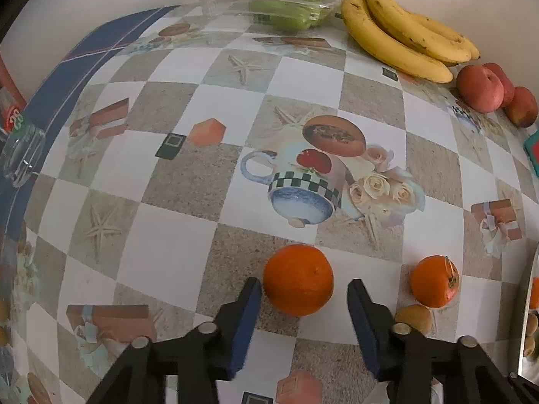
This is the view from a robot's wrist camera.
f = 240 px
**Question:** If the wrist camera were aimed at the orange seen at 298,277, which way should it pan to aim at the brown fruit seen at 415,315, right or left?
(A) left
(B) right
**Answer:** (B) right

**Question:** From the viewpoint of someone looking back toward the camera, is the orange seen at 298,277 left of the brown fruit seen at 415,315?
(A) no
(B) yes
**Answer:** (A) no

